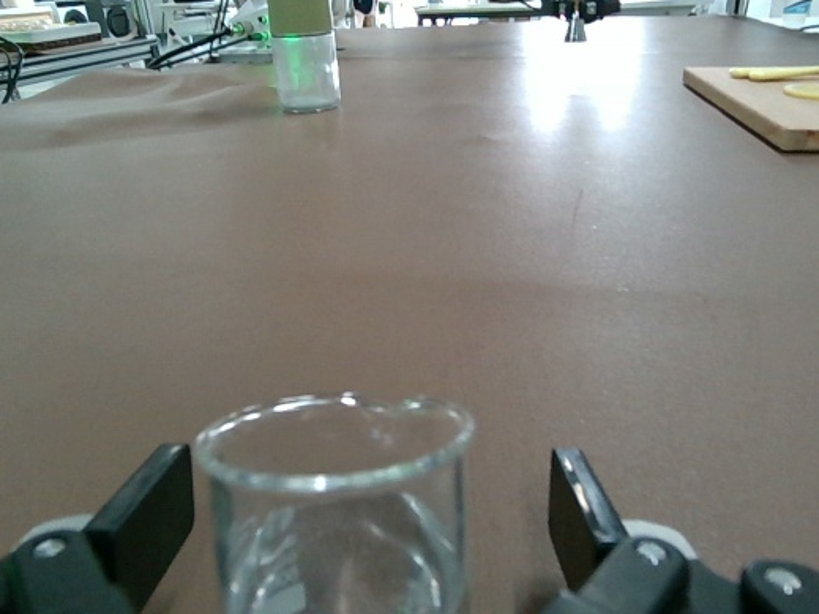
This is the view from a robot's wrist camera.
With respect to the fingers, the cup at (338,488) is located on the left.
